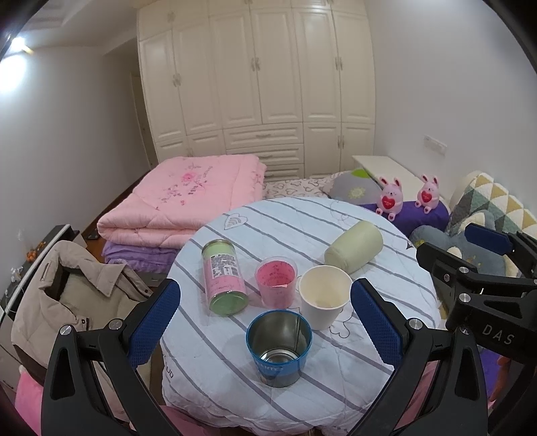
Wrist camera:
Tapping the white paper cup on its left side as the camera sees it: will that move the white paper cup away from the pink-and-green labelled canister? Format: JSON
=> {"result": "yes"}
If the white paper cup slid steadily rightward across the picture while the pink-and-green labelled canister stayed put, would their side-to-side gap shrink at first? Format: JSON
=> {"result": "no"}
